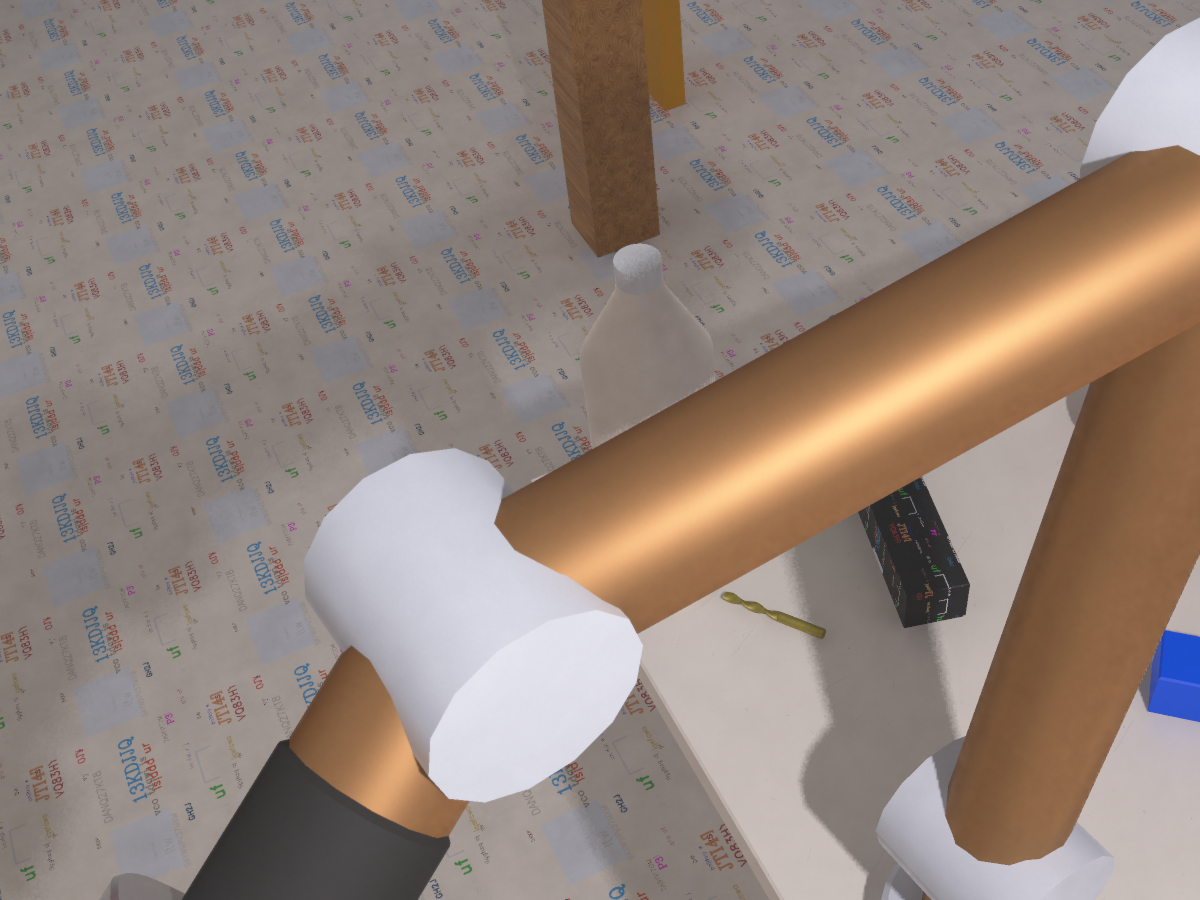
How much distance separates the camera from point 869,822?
97.7 cm

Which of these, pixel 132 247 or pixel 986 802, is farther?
pixel 132 247

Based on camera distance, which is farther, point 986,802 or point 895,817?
point 895,817

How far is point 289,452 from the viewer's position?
2.28 meters

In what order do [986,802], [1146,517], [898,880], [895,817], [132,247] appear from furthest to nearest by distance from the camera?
[132,247] → [898,880] → [895,817] → [986,802] → [1146,517]

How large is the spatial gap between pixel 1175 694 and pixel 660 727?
0.96 m

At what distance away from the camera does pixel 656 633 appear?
3.600 feet

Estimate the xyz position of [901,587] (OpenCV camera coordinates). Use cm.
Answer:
(21.7, 9.9, 106.2)

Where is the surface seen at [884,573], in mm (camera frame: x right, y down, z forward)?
(213, 93, 1107)

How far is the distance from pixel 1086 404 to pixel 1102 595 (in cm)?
8.8

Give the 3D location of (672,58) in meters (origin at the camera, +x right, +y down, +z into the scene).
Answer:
(0.134, -0.724, 2.729)

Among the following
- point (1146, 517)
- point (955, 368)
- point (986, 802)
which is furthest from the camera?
point (986, 802)

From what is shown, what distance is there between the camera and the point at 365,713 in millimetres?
510

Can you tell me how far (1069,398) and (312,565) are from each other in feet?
2.77

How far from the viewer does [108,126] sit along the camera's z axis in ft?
9.68

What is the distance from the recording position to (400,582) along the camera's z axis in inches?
20.07

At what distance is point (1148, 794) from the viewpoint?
0.97 metres

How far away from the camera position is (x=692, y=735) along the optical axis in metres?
1.03

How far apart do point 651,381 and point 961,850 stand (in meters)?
0.34

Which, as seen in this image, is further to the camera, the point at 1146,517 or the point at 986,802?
the point at 986,802

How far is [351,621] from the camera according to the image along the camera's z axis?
0.52 m

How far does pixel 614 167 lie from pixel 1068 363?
194.5 cm

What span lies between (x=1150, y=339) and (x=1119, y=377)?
67mm
